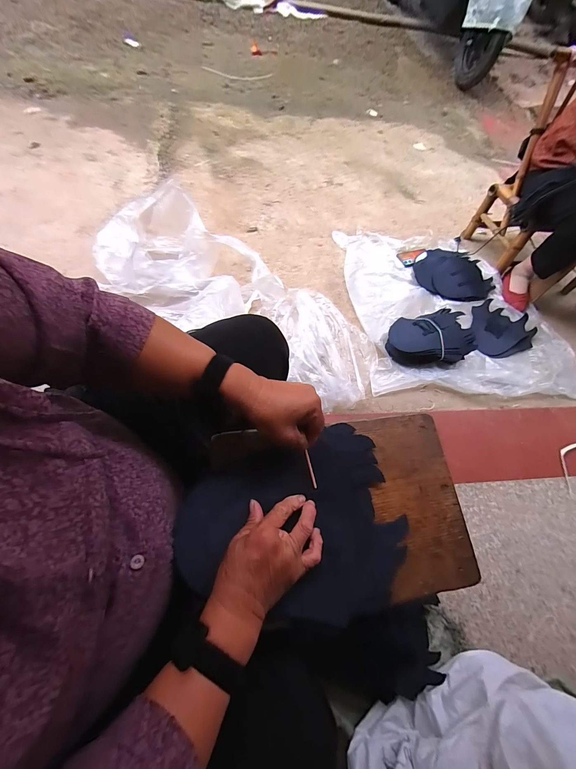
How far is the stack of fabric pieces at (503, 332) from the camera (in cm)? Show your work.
Opposite edges: (470, 328), (537, 328)
Physical size ≈ 25.2 cm
Apparent size = 537 - 470 = 67 px
Focal length ≈ 300 px
Depth = focal length × physical size / apparent size = 300 × 25.2 / 67 = 112.8 cm
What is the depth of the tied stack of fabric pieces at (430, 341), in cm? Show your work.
Opposite edges: (385, 349), (471, 330)
Physical size ≈ 30.0 cm
Apparent size = √((471 - 385)² + (349 - 330)²) = 88 px
Depth = focal length × physical size / apparent size = 300 × 30.0 / 88 = 102.3 cm
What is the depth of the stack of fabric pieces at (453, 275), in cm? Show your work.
Opposite edges: (411, 269), (492, 281)
Physical size ≈ 33.3 cm
Apparent size = √((492 - 411)² + (281 - 269)²) = 82 px
Depth = focal length × physical size / apparent size = 300 × 33.3 / 82 = 121.8 cm
